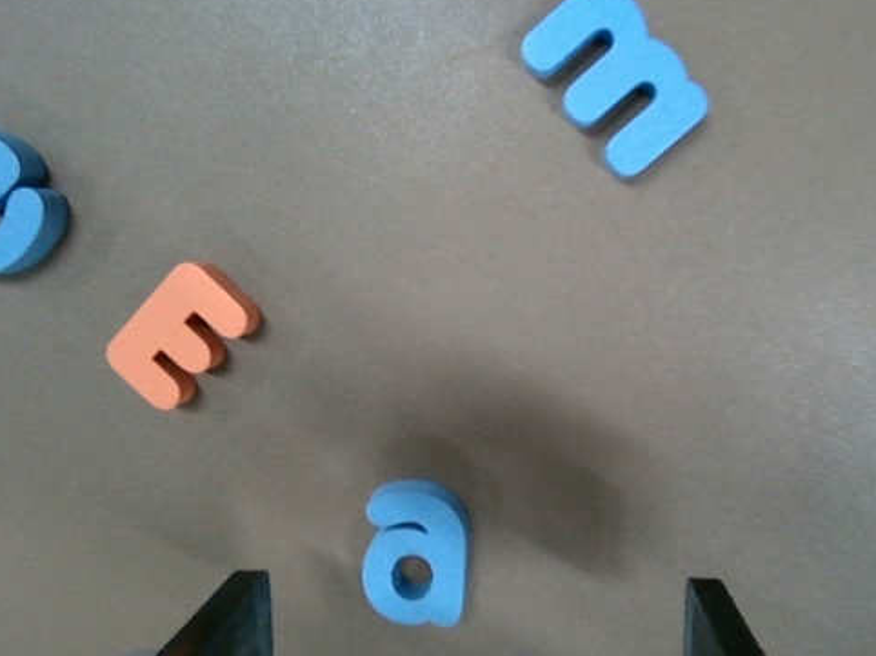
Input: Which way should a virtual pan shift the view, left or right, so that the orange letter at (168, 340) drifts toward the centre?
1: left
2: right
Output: 1: left
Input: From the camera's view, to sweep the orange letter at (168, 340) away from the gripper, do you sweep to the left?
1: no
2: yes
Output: 2: yes
